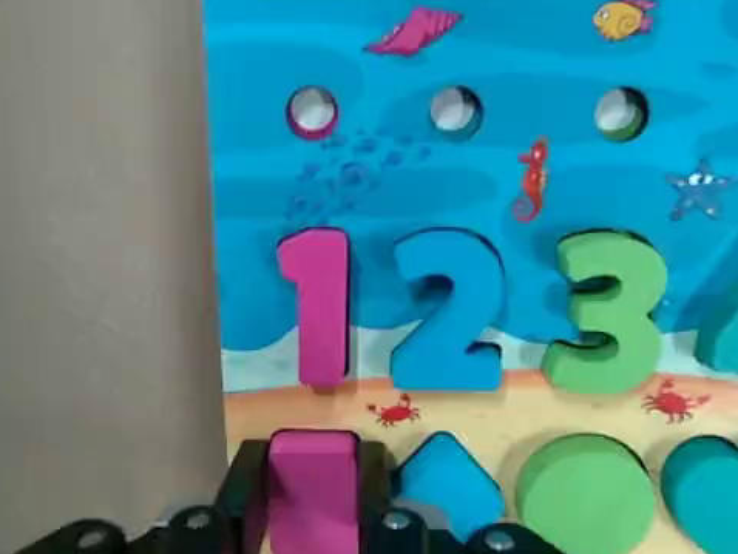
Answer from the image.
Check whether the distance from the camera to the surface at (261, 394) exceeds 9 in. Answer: nope
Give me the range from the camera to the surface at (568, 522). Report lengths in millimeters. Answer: ~155 mm
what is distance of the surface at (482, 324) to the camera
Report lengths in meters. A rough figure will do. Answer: ~0.14 m
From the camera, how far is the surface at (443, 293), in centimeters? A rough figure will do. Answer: ~15 cm
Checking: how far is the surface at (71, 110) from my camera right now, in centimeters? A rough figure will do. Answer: ~14 cm
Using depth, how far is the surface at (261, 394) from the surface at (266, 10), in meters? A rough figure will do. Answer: ~0.09 m
